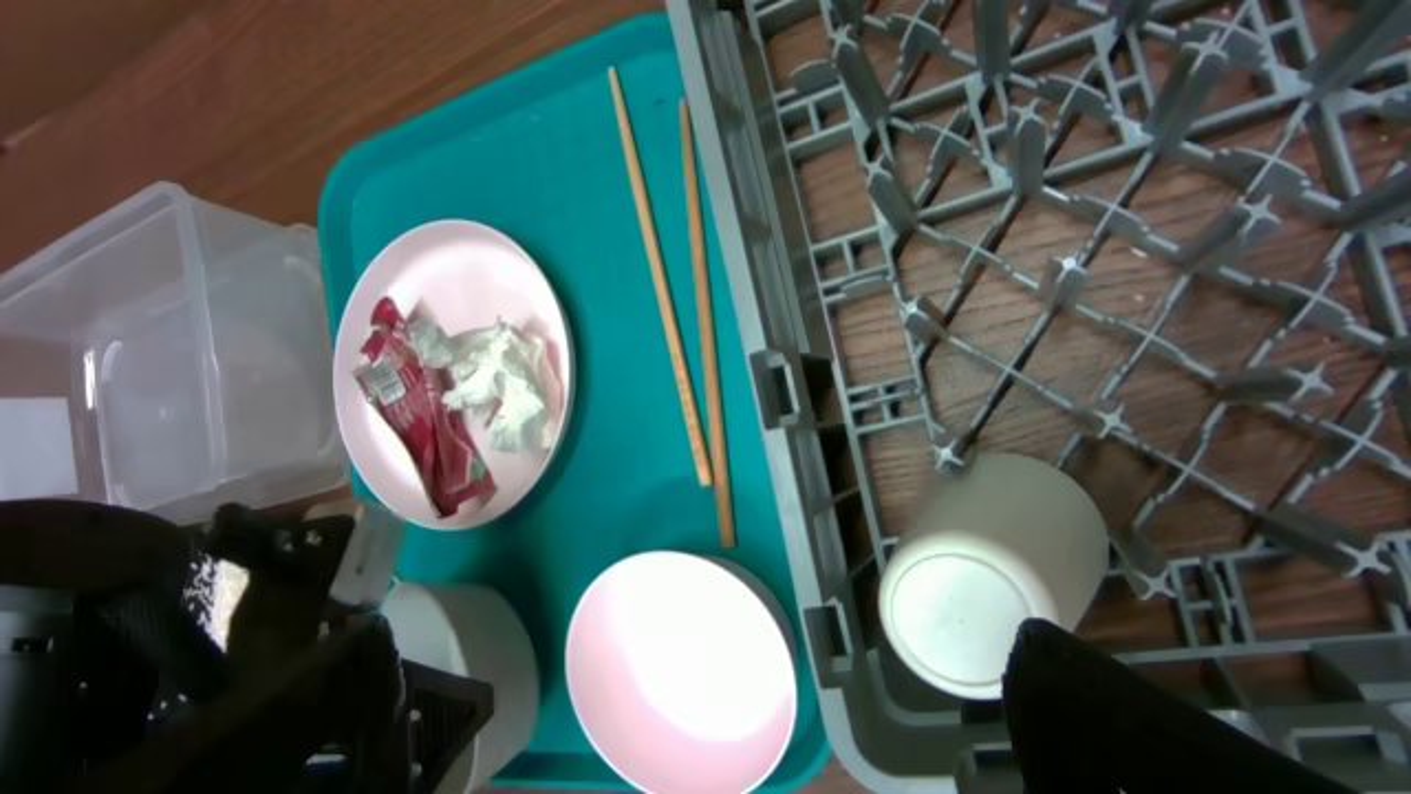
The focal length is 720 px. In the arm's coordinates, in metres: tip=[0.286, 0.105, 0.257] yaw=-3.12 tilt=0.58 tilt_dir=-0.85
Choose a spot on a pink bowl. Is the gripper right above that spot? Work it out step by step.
Pink bowl: pixel (684, 691)
Spot straight below the gripper: (917, 471)
Error right in the image ≈ -0.115 m
Error up in the image ≈ -0.119 m
Image right, in the arm's axes = (cos(yaw), sin(yaw)) = (cos(-3.12), sin(-3.12)) = (-1.000, -0.022)
Image up, in the arm's axes = (-sin(yaw), cos(yaw)) = (0.022, -1.000)
Move = error right · image right + error up · image up = -0.115 · (-1.000, -0.022) + (-0.119) · (0.022, -1.000) = (0.112, 0.122) m
Target = tip + move = (0.286, 0.105) + (0.112, 0.122) = (0.398, 0.227) m
Length of the move = √(0.112² + 0.122²) = 0.166 m
Lined up (within 0.02 m)? 0.166 ≥ 0.02, so no
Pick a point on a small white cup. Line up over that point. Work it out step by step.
Small white cup: pixel (997, 563)
Spot straight below the gripper: (917, 471)
Error right in the image ≈ 0.036 m
Error up in the image ≈ -0.016 m
Image right, in the arm's axes = (cos(yaw), sin(yaw)) = (cos(-3.12), sin(-3.12)) = (-1.000, -0.022)
Image up, in the arm's axes = (-sin(yaw), cos(yaw)) = (0.022, -1.000)
Move = error right · image right + error up · image up = 0.036 · (-1.000, -0.022) + (-0.016) · (0.022, -1.000) = (-0.036, 0.015) m
Target = tip + move = (0.286, 0.105) + (-0.036, 0.015) = (0.250, 0.120) m
Length of the move = √((-0.036)² + 0.015²) = 0.039 m
Lined up before moving (within 0.02 m)? 0.039 ≥ 0.02, so no
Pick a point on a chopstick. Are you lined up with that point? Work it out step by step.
Chopstick: pixel (625, 122)
Spot straight below the gripper: (917, 471)
Error right in the image ≈ -0.158 m
Error up in the image ≈ 0.187 m
Image right, in the arm's axes = (cos(yaw), sin(yaw)) = (cos(-3.12), sin(-3.12)) = (-1.000, -0.022)
Image up, in the arm's axes = (-sin(yaw), cos(yaw)) = (0.022, -1.000)
Move = error right · image right + error up · image up = -0.158 · (-1.000, -0.022) + 0.187 · (0.022, -1.000) = (0.162, -0.184) m
Target = tip + move = (0.286, 0.105) + (0.162, -0.184) = (0.448, -0.079) m
Length of the move = √(0.162² + (-0.184)²) = 0.245 m
Lined up (within 0.02 m)? 0.245 ≥ 0.02, so no
